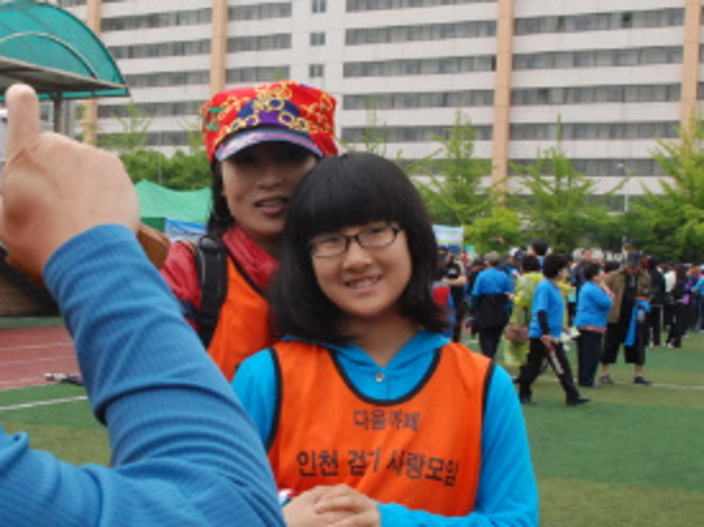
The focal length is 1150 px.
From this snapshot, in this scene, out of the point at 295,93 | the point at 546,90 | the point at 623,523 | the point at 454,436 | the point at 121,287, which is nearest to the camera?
the point at 121,287

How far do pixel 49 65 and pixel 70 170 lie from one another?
19234mm

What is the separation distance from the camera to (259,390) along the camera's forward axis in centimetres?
218

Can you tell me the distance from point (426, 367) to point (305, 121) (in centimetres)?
71

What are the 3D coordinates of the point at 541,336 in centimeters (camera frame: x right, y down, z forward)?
(221, 88, 1418)

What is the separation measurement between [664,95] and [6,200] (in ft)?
232

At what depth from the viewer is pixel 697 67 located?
6816 centimetres

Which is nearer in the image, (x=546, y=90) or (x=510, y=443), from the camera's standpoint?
(x=510, y=443)

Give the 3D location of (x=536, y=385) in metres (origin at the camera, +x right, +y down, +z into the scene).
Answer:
(2.52, 1.70, 16.58)

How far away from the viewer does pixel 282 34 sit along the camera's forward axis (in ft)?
250

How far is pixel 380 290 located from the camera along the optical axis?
2253 millimetres

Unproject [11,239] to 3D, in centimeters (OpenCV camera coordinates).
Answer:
(-32, -2, 107)

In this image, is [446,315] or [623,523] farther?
[623,523]

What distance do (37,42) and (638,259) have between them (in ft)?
35.7

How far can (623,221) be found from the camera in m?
53.4

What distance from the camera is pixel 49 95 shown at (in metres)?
20.8

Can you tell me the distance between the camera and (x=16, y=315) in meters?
25.0

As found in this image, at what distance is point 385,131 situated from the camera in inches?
2870

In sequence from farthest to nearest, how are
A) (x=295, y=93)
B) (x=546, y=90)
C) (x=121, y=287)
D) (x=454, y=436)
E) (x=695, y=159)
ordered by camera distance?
1. (x=546, y=90)
2. (x=695, y=159)
3. (x=295, y=93)
4. (x=454, y=436)
5. (x=121, y=287)

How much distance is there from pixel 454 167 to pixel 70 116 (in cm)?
3516

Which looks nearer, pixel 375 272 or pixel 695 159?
pixel 375 272

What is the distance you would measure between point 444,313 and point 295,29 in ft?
247

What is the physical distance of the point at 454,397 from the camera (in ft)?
7.21
